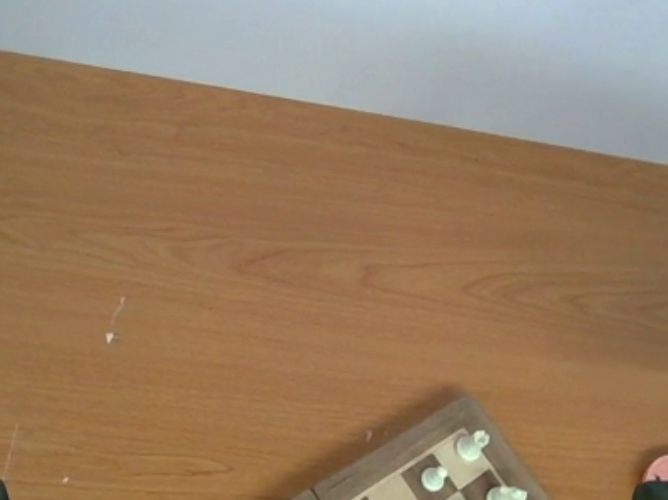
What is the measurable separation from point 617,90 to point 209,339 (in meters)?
0.45

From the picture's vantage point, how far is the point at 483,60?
2.055 ft

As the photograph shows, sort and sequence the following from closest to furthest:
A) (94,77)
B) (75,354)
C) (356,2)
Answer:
(75,354)
(356,2)
(94,77)

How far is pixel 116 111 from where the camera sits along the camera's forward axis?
0.61 m

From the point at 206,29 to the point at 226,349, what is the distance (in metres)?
0.29

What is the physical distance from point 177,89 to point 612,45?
403mm

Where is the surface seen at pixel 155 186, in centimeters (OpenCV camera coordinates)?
(-15.5, -5.5, 57.4)

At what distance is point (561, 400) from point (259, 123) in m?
0.37

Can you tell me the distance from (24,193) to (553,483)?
479 millimetres

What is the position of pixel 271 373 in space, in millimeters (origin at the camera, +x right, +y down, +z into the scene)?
(-48, 93, 498)

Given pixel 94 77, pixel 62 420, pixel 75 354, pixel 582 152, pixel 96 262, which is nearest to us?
pixel 62 420

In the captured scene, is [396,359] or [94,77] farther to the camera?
[94,77]

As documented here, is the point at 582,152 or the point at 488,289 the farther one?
the point at 582,152

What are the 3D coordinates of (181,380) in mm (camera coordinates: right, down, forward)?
(-112, 95, 479)

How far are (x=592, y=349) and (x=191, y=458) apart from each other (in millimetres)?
349

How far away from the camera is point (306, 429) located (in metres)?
0.48

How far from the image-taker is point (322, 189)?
2.006 ft

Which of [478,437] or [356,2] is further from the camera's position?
[356,2]

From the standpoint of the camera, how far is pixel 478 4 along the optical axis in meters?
0.58

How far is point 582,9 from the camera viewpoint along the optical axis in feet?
1.90

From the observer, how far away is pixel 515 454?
0.47 metres

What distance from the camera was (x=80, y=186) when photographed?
0.56 meters

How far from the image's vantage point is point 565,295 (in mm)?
601
